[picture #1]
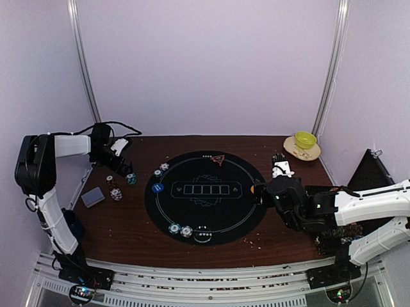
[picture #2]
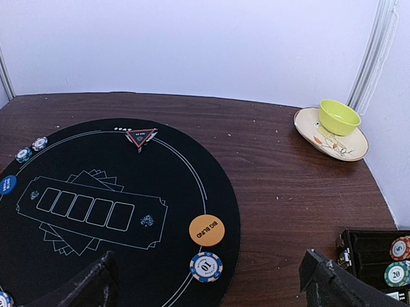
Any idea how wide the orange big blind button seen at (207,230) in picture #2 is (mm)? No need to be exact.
49 millimetres
